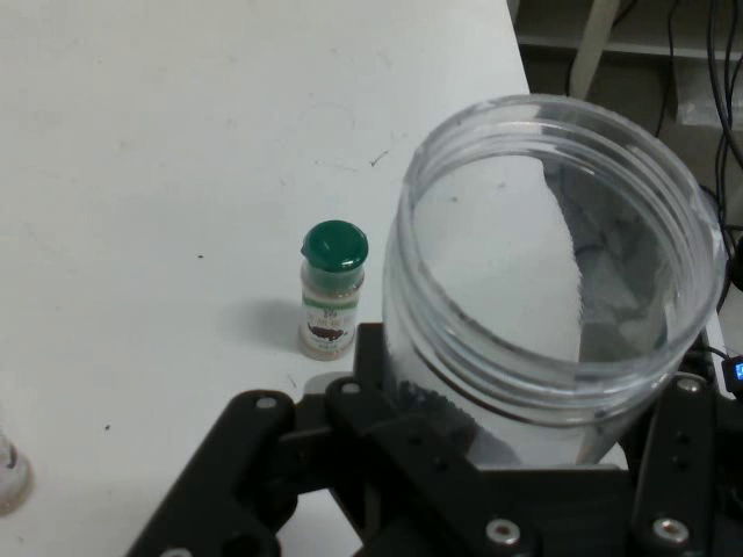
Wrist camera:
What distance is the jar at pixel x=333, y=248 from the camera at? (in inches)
about 15.5in
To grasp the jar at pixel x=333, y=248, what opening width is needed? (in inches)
about 1.3in
